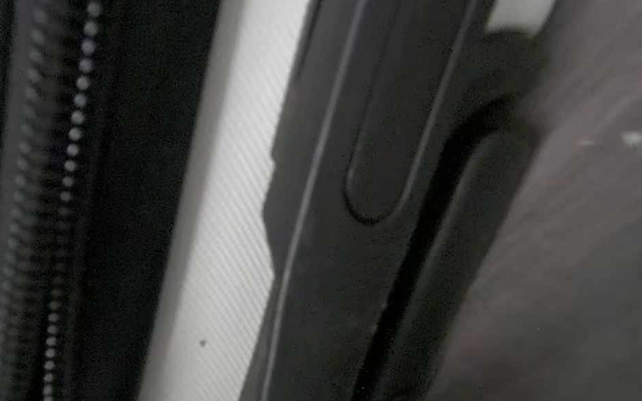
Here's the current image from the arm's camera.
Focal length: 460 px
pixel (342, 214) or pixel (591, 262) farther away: Pixel (591, 262).
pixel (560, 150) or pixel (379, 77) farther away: Pixel (560, 150).
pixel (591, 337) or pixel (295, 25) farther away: Pixel (591, 337).
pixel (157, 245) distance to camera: 0.070m.
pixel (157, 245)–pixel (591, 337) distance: 0.090m.
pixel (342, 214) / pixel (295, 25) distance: 0.026m.
